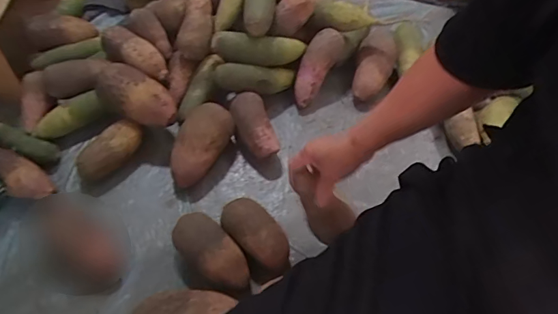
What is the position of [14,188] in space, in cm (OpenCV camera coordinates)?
(-44.5, 5.2, 73.1)

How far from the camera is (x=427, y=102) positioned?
0.466 metres

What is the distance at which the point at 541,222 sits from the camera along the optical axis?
30.8 cm

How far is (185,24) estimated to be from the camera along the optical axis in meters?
0.852

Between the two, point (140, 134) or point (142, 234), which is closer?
point (142, 234)

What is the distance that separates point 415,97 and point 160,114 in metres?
0.483

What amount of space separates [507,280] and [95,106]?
75.9cm

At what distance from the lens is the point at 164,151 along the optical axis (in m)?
0.845

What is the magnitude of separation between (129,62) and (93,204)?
0.287 metres

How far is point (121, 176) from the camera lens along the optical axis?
802 millimetres

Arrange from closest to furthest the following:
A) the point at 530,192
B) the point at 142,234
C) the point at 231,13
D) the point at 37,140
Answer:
1. the point at 530,192
2. the point at 142,234
3. the point at 37,140
4. the point at 231,13

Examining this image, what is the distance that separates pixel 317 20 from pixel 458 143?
38.1 cm

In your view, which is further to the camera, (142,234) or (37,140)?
(37,140)

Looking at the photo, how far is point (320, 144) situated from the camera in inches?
22.90

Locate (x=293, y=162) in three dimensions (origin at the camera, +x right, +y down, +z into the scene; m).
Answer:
(0.021, 0.007, 0.616)

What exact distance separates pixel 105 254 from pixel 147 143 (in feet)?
0.743

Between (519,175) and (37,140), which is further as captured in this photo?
(37,140)

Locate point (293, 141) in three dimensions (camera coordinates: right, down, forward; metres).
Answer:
(0.029, -0.031, 0.866)

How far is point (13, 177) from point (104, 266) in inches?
8.97

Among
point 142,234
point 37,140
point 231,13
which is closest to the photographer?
point 142,234

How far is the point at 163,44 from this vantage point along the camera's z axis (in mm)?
900

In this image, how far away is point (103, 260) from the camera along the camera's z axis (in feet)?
2.245

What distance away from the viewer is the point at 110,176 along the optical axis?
790 mm
